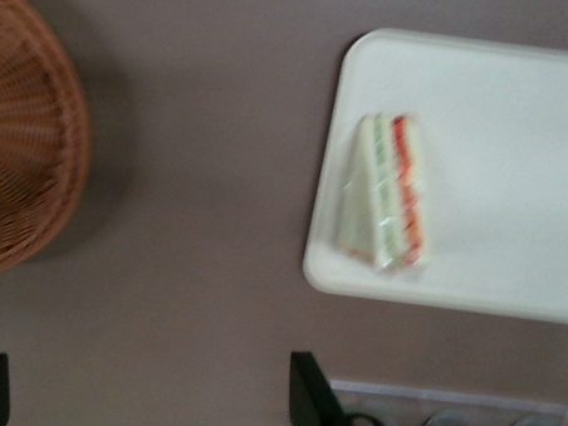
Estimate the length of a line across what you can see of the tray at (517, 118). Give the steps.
Physical size ≈ 27.3 cm
Opposite edges: (456, 308), (489, 43)
Size in pixels = sqrt((489 - 456)^2 + (308 - 43)^2) = 267 px
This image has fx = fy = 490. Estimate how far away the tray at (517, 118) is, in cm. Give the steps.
Distance from the camera = focal length * physical size / size in pixels = 490 * 27.3 / 267 = 50.1 cm
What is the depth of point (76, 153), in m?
0.446
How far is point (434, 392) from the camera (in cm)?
54.9
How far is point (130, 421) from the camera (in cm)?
58.2
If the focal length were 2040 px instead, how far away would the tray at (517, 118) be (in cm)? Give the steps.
Distance from the camera = focal length * physical size / size in pixels = 2040 * 27.3 / 267 = 208.6 cm
